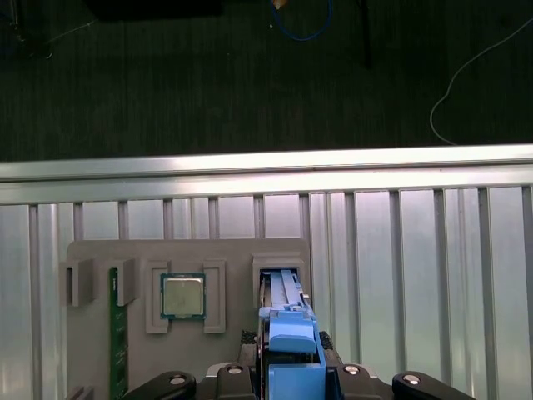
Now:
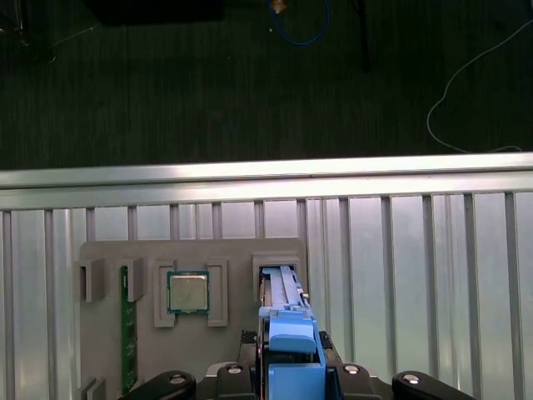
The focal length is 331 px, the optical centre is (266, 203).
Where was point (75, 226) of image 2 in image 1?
[62, 223]
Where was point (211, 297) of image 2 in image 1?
[207, 301]
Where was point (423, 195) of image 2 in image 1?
[434, 189]
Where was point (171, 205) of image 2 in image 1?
[165, 200]
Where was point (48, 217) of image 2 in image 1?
[33, 213]
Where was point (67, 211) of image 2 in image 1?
[53, 206]
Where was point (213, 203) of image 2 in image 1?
[210, 198]
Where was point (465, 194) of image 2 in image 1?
[479, 188]
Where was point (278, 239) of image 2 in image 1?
[279, 239]
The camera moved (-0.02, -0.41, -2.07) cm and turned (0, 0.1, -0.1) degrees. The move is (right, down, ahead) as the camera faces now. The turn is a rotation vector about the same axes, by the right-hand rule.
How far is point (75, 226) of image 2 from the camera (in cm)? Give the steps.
Same point in image 1: (62, 223)
Lens distortion: small
Without the rotation = (62, 223) rotated by (0, -0.1, 0.1) degrees = (61, 223)
Shift in x = 61 − 75 = -14 px
Pixels from centre = 61 − 266 = -205 px
Depth = (focal length × move right − pixels from centre × move ahead) ÷ shift = (331 × (-0.02) − (-205) × (-2.07)) ÷ (-14) = (-6.62 − 424.35) ÷ (-14) = -430.97 ÷ (-14) = 30.8 cm
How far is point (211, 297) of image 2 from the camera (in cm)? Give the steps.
Same point in image 1: (207, 301)
Lens distortion: small
Without the rotation = (207, 301) rotated by (0, -0.1, 0.1) degrees = (206, 301)
Shift in x = 206 − 211 = -5 px, too small to triangulate
Estimated depth ≈ 29.0 cm
